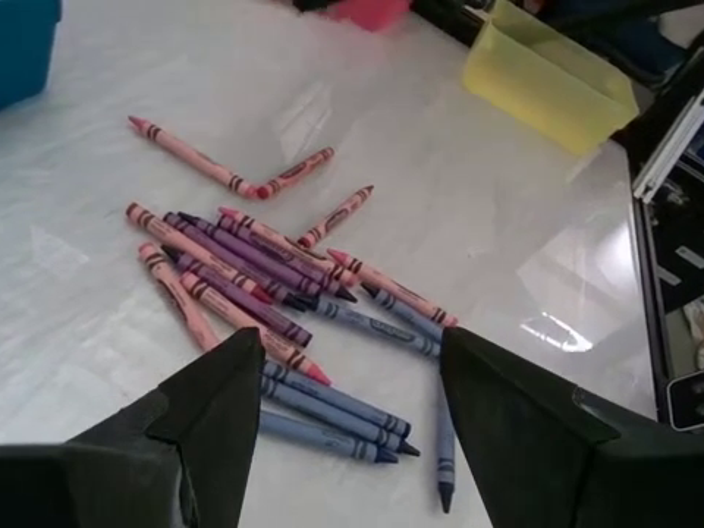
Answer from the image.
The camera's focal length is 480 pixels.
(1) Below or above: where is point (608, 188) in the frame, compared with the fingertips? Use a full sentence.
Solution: Point (608, 188) appears above the fingertips in the frame.
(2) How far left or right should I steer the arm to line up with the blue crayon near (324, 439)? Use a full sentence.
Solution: The side offset from the fingertips to the blue crayon near (324, 439) works out to 0.2cm to the left.
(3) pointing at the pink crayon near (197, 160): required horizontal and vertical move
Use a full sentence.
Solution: The horizontal and vertical correction to target the pink crayon near (197, 160) is 8.0cm to the left and 1.8cm up.
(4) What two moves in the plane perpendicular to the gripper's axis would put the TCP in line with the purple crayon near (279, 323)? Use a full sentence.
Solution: The alignment correction needed for the purple crayon near (279, 323) in gripper coordinates is 2.5cm to the left and 5.3cm down.
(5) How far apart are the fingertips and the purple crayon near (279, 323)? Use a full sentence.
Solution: From the fingertips, the distance to the purple crayon near (279, 323) comes to 13.6cm.
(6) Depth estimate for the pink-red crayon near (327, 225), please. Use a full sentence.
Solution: Looking through the camera, the pink-red crayon near (327, 225) is about 30.7cm away.
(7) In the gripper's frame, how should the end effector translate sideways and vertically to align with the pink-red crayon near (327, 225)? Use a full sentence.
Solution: The sideways and vertical offset from the gripper's axis to the pink-red crayon near (327, 225) is 0.2cm to the right and 2.2cm down.
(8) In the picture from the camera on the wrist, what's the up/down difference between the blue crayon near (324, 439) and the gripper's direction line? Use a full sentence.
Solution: Aligning the fingers with the blue crayon near (324, 439), as seen in the wrist camera, takes a vertical move of 9.3cm down.
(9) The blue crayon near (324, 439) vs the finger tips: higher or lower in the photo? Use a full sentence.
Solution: The blue crayon near (324, 439) is lower in the photo.
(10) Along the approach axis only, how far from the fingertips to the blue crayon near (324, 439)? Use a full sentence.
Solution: The forward offset of the blue crayon near (324, 439) from the gripper's fingertips along the gripper's axis is 8.3cm.
